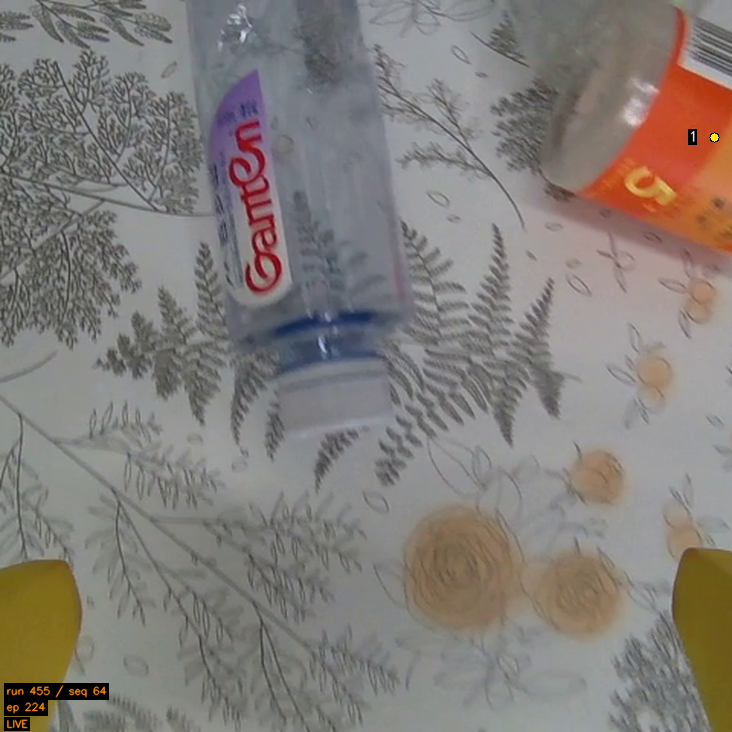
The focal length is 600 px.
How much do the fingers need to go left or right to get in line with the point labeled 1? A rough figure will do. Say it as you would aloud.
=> right ten centimetres
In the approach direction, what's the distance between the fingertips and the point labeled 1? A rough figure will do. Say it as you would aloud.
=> eleven centimetres
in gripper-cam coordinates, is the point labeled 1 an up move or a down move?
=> up
